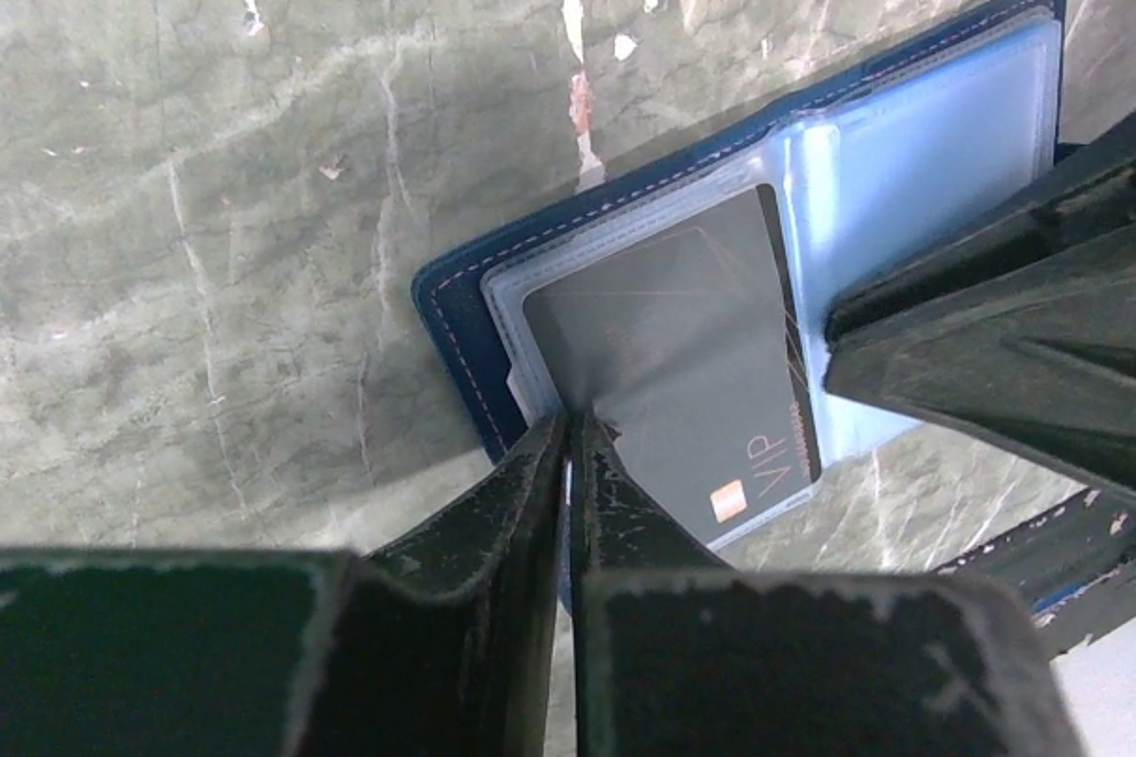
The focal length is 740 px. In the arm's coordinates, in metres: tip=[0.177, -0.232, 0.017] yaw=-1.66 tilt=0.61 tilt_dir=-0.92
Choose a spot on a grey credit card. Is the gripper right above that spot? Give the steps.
Grey credit card: pixel (672, 334)
Spot straight below the gripper: (579, 408)
Gap right in the picture ≈ 0.017 m
Gap up in the picture ≈ 0.018 m
Picture right, in the arm's axes = (cos(yaw), sin(yaw)) = (cos(-1.66), sin(-1.66)) = (-0.089, -0.996)
Picture up, in the arm's axes = (-sin(yaw), cos(yaw)) = (0.996, -0.089)
Move = gap right × picture right + gap up × picture up = 0.017 × (-0.089, -0.996) + 0.018 × (0.996, -0.089) = (0.016, -0.019) m
New position = tip + move = (0.177, -0.232) + (0.016, -0.019) = (0.193, -0.251) m
Distance to move = √(0.016² + (-0.019)²) = 0.025 m
Lined up (within 0.02 m)? 0.025 ≥ 0.02, so no
